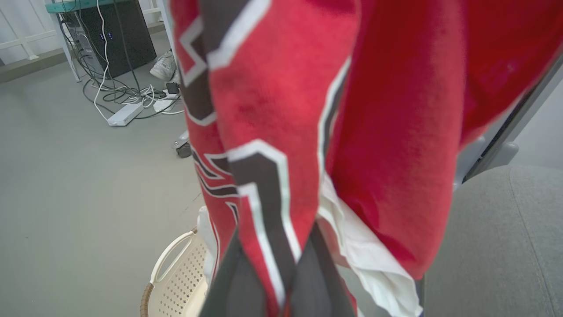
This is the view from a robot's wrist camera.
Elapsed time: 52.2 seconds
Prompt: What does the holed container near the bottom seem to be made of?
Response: Plastic

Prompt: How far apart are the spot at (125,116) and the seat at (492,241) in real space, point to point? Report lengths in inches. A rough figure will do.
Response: About 55 inches, straight-line.

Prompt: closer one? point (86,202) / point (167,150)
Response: Point (86,202) is closer to the camera.

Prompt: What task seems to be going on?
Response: Picking up or moving clothes

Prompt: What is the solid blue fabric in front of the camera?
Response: It's not blue; it's mostly red and patterned.

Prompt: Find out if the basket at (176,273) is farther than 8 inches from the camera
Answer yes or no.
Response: yes

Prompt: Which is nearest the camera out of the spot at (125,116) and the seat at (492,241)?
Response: The seat, by the look of it.

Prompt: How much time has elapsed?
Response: 52.2 seconds

